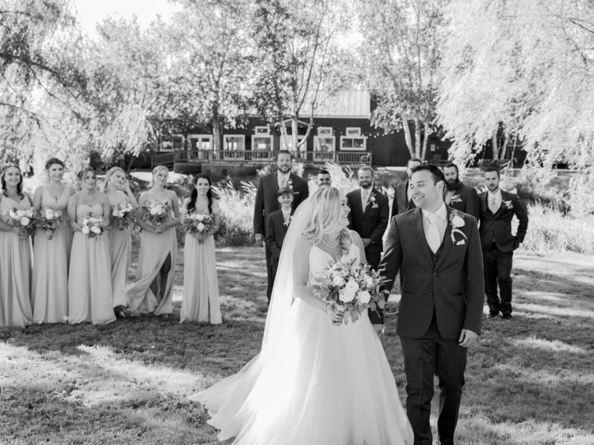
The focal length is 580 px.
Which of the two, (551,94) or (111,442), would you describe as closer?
(111,442)

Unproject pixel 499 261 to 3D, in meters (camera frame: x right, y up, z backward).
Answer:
(2.87, -0.55, -8.17)

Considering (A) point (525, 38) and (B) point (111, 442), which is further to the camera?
(A) point (525, 38)

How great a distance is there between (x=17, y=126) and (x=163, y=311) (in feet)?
39.4

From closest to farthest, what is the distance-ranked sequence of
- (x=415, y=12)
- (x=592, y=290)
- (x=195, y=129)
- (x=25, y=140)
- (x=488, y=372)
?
1. (x=488, y=372)
2. (x=592, y=290)
3. (x=25, y=140)
4. (x=415, y=12)
5. (x=195, y=129)

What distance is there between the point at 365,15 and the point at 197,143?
59.9 feet

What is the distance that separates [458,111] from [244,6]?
22799mm

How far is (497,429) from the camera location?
15.4ft

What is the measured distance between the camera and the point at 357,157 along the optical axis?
42.4m

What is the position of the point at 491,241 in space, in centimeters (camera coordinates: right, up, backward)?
(276, -27, -815)

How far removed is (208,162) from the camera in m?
40.0

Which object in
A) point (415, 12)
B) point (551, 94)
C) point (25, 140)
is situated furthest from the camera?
point (415, 12)

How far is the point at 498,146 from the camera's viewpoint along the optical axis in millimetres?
42170

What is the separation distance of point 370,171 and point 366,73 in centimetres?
3008

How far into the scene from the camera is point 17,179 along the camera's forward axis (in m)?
8.06

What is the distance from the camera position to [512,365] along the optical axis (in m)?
6.35

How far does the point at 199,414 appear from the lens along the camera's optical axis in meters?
5.01

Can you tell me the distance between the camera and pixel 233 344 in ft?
23.5

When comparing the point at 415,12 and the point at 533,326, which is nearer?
the point at 533,326

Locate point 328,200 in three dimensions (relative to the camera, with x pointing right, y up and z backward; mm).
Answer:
(234, 161, -4321)

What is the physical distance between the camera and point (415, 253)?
420cm

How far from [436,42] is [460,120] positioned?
20408 mm

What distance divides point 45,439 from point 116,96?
56.3 feet
